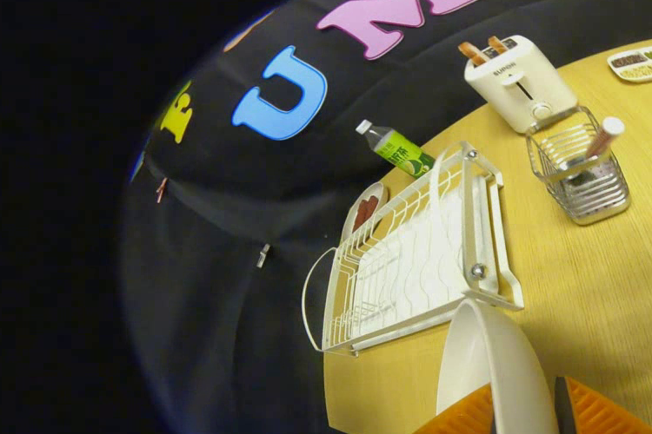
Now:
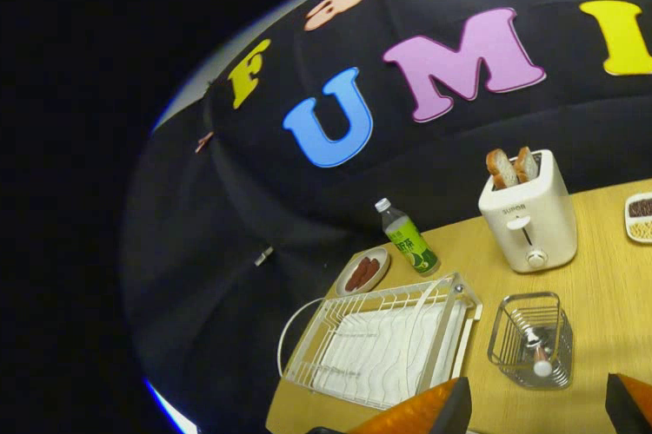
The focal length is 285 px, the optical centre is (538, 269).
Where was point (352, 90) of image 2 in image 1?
[294, 62]
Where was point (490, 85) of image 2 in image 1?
[435, 10]
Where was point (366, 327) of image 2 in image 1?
[386, 255]
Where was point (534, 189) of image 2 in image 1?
[518, 52]
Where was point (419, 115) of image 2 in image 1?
[371, 53]
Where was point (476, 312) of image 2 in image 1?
[498, 180]
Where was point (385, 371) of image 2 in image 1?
[421, 280]
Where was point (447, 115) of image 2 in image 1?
[399, 44]
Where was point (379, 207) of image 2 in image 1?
[360, 129]
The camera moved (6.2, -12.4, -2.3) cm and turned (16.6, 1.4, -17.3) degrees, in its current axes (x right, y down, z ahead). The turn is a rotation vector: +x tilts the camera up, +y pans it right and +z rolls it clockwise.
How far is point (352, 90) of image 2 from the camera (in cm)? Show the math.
Match in image 1: (294, 62)
Lens distortion: too large to triangulate
Estimated depth: about 49.0 cm
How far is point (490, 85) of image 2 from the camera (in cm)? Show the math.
Match in image 1: (435, 10)
Lens distortion: too large to triangulate
Estimated depth: about 54.2 cm
